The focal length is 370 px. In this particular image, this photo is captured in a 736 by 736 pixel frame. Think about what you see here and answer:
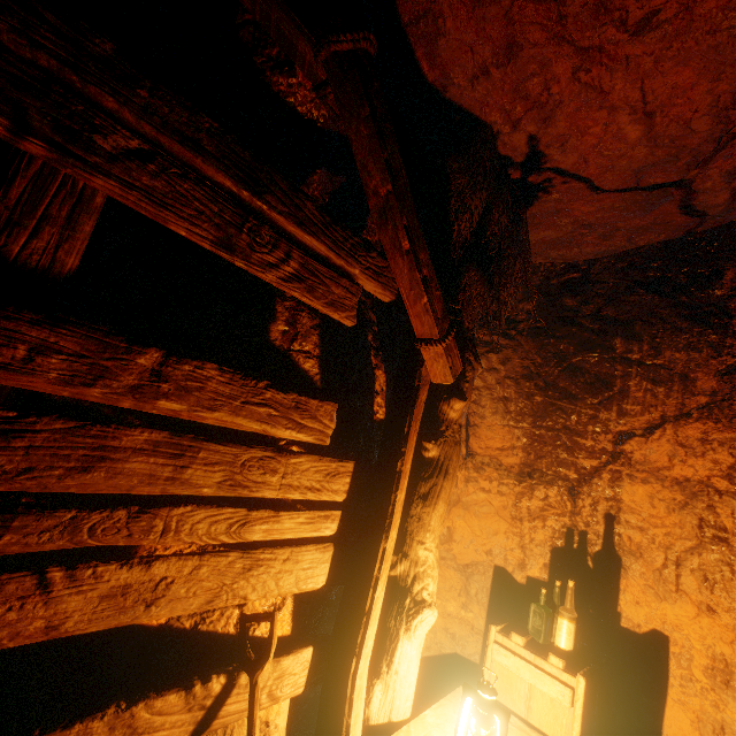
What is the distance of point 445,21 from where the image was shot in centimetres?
208

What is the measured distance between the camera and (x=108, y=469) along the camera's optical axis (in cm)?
132

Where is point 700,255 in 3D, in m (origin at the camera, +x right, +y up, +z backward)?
(2.91, 0.98, -3.22)

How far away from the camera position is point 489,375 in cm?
400

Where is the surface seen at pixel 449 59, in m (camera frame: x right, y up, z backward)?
(0.50, 1.90, -2.27)

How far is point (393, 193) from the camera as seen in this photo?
72.8 inches

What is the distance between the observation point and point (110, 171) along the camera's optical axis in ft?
4.20

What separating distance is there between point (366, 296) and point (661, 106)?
7.11 ft

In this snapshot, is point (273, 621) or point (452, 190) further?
point (452, 190)

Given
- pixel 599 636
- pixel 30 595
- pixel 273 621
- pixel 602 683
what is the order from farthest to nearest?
pixel 599 636, pixel 602 683, pixel 273 621, pixel 30 595

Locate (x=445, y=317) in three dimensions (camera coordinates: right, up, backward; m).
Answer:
(0.48, 0.31, -2.26)

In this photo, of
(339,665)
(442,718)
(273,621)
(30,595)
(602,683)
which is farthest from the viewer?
(602,683)

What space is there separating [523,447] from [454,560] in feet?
4.56

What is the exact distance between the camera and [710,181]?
2646mm

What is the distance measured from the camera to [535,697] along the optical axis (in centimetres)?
250

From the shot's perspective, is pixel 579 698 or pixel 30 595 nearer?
pixel 30 595

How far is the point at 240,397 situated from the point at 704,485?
3336mm

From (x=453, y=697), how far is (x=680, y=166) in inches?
157

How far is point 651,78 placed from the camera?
6.70 ft

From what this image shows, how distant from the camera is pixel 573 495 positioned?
11.2 ft

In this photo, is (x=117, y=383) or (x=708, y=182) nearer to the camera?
(x=117, y=383)

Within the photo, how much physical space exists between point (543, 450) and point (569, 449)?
0.23m

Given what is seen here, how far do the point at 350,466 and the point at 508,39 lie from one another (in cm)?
262
